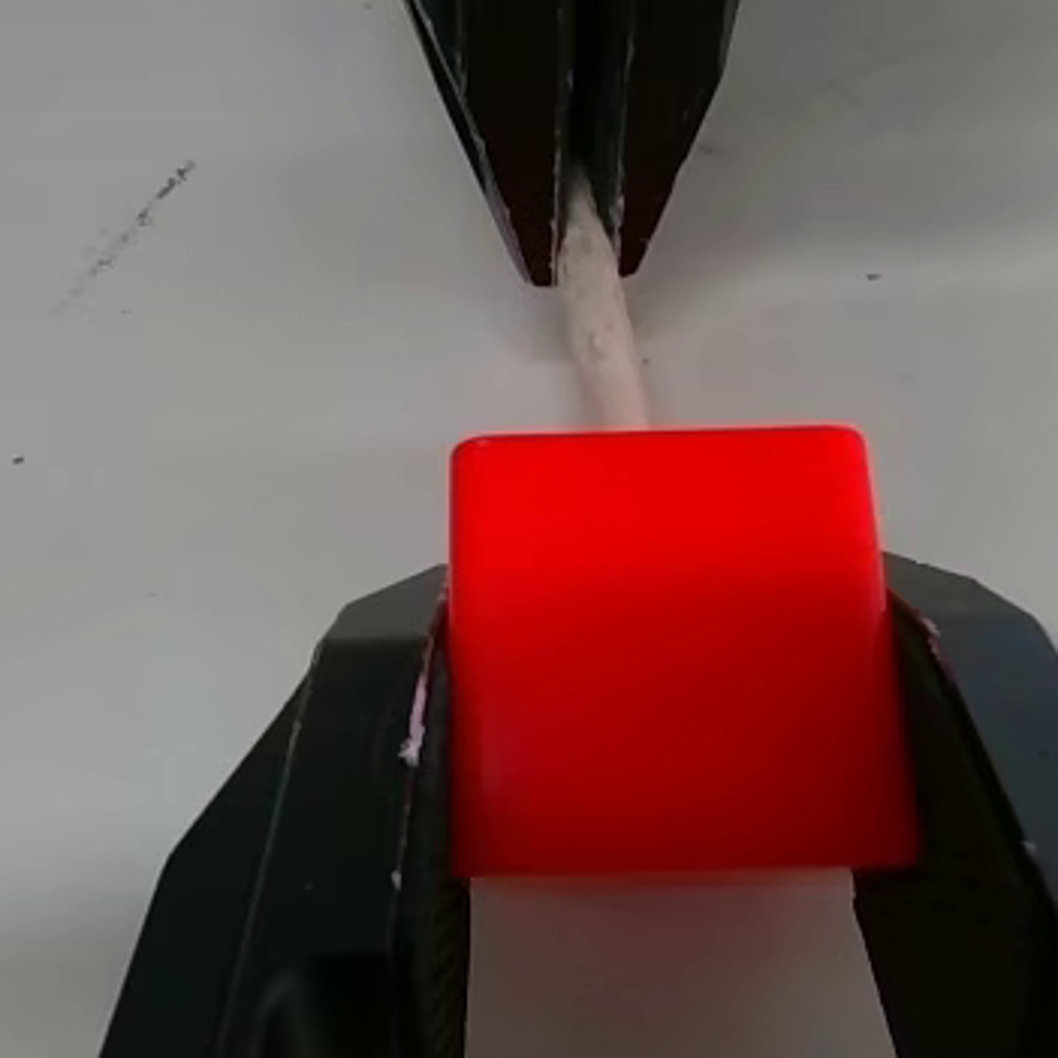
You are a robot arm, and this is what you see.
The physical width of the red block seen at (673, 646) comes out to 2.8 cm.
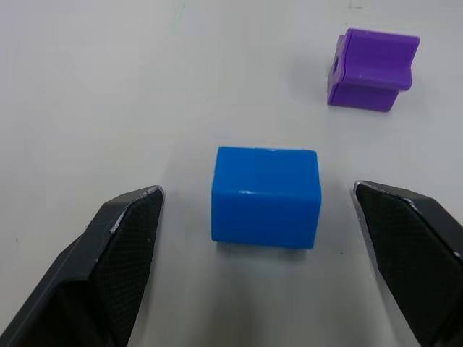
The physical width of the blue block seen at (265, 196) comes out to 3.0 cm.
